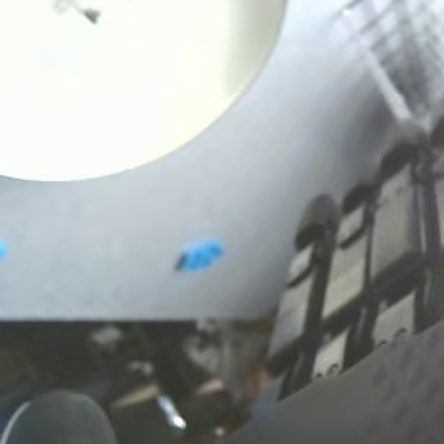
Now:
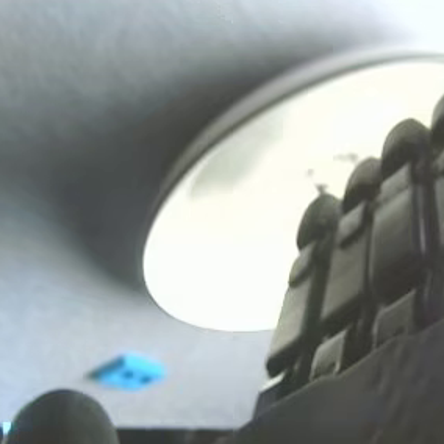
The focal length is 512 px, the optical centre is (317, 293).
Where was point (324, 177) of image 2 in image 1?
[90, 1]
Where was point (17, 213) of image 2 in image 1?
out of view
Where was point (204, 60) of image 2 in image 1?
out of view
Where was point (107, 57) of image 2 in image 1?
out of view
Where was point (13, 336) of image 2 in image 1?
out of view
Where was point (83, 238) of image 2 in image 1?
out of view
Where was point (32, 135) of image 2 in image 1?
out of view
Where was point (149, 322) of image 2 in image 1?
out of view
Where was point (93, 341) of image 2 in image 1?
out of view
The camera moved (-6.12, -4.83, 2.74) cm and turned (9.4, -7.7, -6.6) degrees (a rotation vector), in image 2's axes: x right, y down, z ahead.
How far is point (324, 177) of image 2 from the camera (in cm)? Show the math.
Match in image 1: (90, 1)
Lens distortion: small
Corrected for the turn = (90, 1) rotated by (-9.4, 7.7, 6.6) degrees = (208, 96)
Disparity in x = 208 − 324 = -116 px
Pixels from centre = 208 − 317 = -109 px
Depth = (focal length × move right − pixels from centre × move ahead) ÷ disparity = (512 × (-6.12) − (-109) × 2.74) ÷ (-116) = (-3133.44 − (-298.66)) ÷ (-116) = -2834.78 ÷ (-116) = 24.4 cm
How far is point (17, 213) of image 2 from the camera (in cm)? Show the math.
Match in image 1: out of view, so can't triangulate
Depth by eye ≈ 19.6 cm
